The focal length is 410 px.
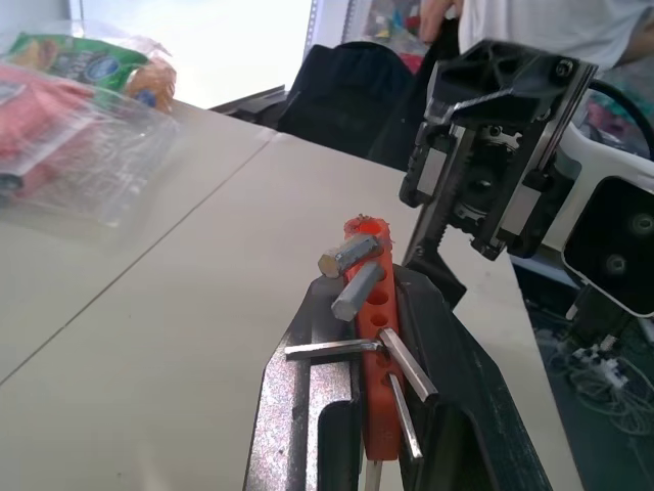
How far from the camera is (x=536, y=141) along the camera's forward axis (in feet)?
0.47

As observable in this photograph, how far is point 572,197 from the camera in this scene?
0.531 ft

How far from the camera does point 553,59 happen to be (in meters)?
0.14

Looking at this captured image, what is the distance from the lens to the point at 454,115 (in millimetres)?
149

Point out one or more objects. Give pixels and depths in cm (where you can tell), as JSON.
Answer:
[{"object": "person", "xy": [531, 19]}, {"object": "holder", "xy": [369, 332], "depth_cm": 7.1}]

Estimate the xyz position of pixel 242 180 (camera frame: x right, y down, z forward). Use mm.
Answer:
(-108, -90, 528)

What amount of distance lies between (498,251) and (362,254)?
0.11 meters

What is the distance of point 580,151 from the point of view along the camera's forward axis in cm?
16.2

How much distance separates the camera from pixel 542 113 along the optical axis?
5.44 inches

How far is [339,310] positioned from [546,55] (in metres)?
0.13

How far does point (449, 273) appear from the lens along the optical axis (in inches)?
6.72

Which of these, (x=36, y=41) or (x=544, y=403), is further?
(x=36, y=41)

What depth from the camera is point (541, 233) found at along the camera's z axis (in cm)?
15.6

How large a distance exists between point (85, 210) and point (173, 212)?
0.09 meters

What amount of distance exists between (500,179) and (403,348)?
0.12 m

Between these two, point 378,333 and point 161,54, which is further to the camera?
point 161,54

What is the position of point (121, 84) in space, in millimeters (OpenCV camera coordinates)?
(-283, -230, 558)

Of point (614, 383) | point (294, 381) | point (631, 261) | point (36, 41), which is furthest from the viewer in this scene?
point (614, 383)
